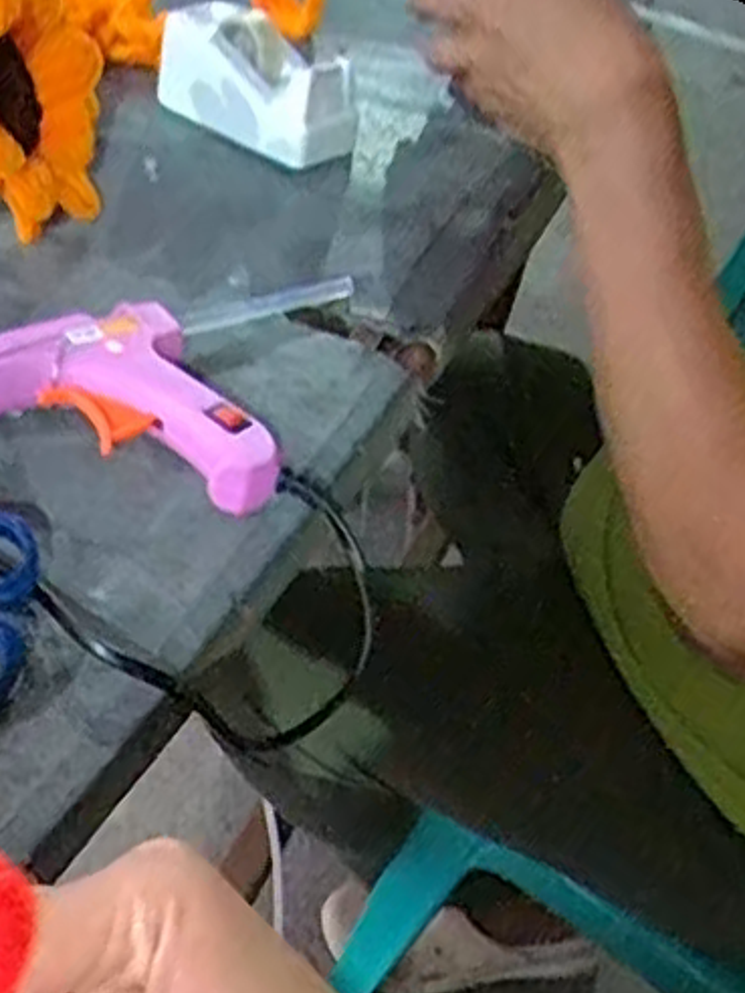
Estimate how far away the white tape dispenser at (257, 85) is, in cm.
55.3
